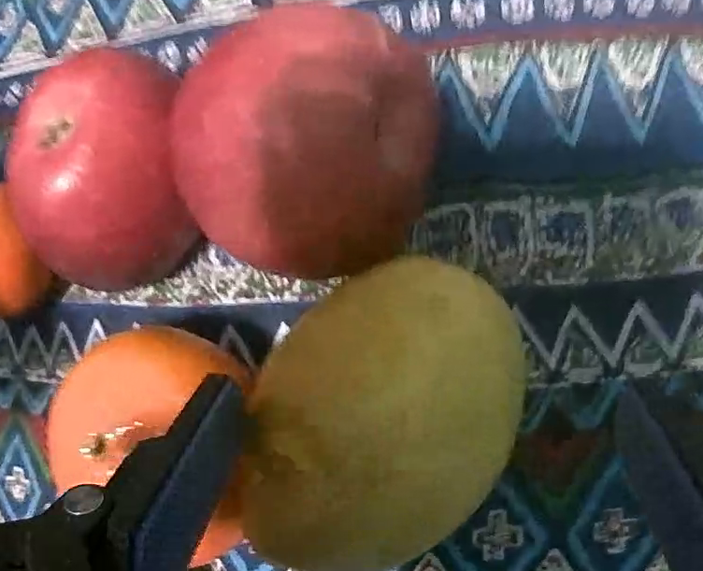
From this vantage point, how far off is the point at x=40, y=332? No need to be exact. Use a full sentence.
In camera coordinates, the point at x=40, y=332 has a depth of 20 cm.
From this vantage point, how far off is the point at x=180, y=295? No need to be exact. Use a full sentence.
In camera coordinates, the point at x=180, y=295 has a depth of 19 cm.
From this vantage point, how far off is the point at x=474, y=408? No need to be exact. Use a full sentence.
In camera coordinates, the point at x=474, y=408 has a depth of 11 cm.
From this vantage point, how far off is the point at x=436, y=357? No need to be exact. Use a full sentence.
In camera coordinates, the point at x=436, y=357 has a depth of 11 cm.
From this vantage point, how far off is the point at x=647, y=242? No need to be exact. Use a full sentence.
In camera coordinates, the point at x=647, y=242 has a depth of 15 cm.
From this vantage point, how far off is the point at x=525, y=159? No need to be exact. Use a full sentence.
In camera coordinates, the point at x=525, y=159 has a depth of 16 cm.
